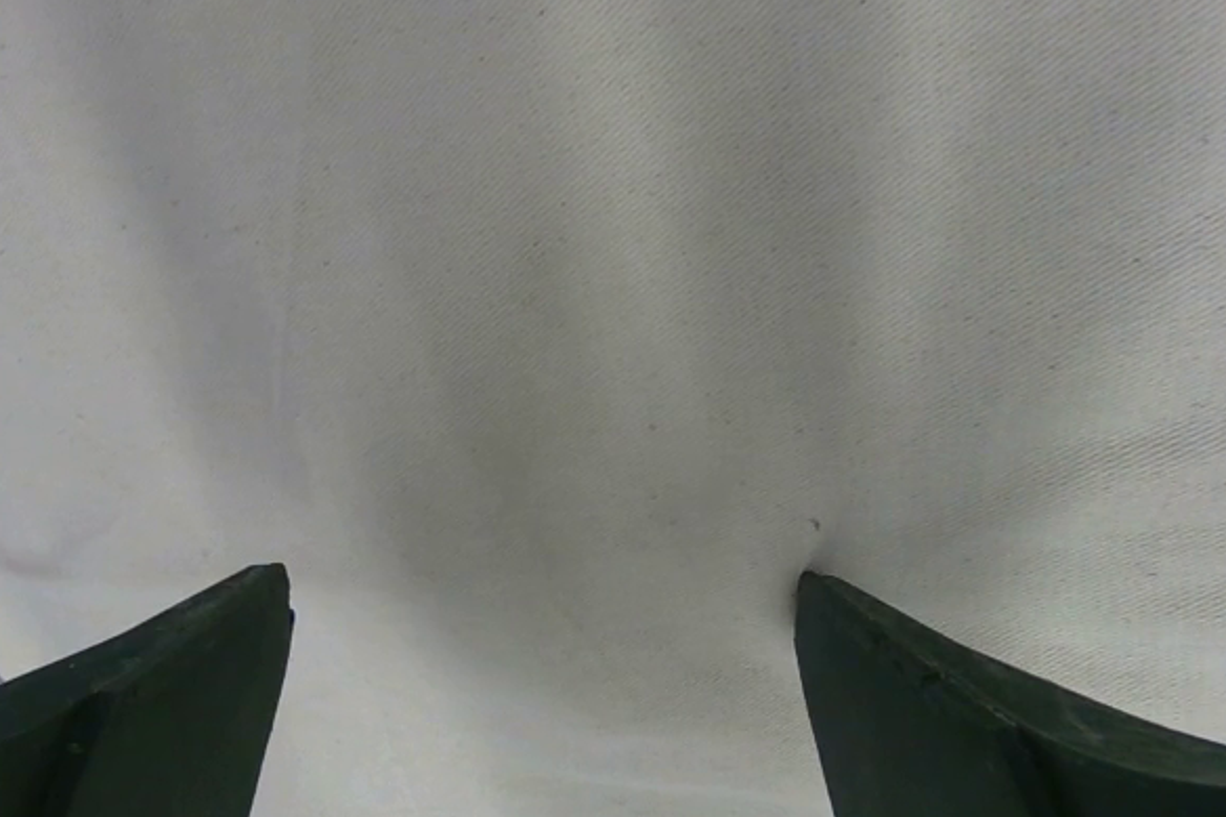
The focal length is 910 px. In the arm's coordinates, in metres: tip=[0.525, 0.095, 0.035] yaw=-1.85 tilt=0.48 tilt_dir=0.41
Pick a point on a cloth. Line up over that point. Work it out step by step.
Cloth: at (553, 297)
Spot straight below the gripper: (561, 549)
Offset right in the picture ≈ 0.000 m
Offset up in the picture ≈ 0.046 m
Picture right, in the arm's axes = (cos(yaw), sin(yaw)) = (cos(-1.85), sin(-1.85)) = (-0.276, -0.961)
Picture up, in the arm's axes = (-sin(yaw), cos(yaw)) = (0.961, -0.276)
Move = offset right × picture right + offset up × picture up = 0.000 × (-0.276, -0.961) + 0.046 × (0.961, -0.276) = (0.044, -0.013) m
Target = tip + move = (0.525, 0.095) + (0.044, -0.013) = (0.569, 0.082) m
Length of the move = √(0.044² + (-0.013)²) = 0.046 m
Lined up before the move (within 0.02 m)? 0.046 ≥ 0.02, so no
